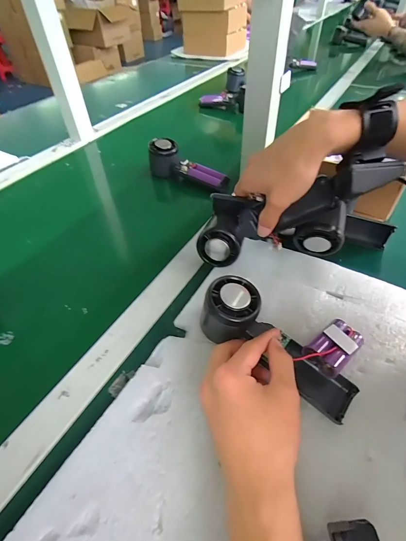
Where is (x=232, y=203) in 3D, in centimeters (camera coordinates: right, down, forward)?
(3.7, -8.4, 36.6)

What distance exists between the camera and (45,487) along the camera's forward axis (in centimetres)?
22.9

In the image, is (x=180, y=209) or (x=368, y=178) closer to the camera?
(x=368, y=178)

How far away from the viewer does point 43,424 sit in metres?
0.272

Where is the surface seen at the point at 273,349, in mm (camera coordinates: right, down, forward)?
(60, 67, 252)

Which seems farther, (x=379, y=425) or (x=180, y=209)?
(x=180, y=209)

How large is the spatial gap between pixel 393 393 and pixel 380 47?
5.082ft

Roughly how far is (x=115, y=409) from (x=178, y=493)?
0.285ft

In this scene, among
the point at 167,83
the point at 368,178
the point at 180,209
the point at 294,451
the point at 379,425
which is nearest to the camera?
the point at 294,451

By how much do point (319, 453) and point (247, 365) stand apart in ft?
0.338

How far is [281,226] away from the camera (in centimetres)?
35.4

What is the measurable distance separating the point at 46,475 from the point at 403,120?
440mm

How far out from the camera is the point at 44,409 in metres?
0.282

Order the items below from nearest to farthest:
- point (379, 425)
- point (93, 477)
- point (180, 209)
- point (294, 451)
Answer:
point (294, 451)
point (93, 477)
point (379, 425)
point (180, 209)

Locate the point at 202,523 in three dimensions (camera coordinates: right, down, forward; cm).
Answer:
(-0.1, 18.5, 21.4)

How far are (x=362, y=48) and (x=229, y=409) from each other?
1679 mm

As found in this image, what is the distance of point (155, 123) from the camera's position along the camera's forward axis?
84.3 cm

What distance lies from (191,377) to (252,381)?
0.083 m

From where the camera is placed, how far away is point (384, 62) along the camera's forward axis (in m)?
1.295

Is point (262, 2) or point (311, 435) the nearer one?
point (311, 435)

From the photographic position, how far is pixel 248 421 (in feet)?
0.685

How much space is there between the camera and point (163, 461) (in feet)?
0.799

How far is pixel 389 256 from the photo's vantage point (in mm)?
416
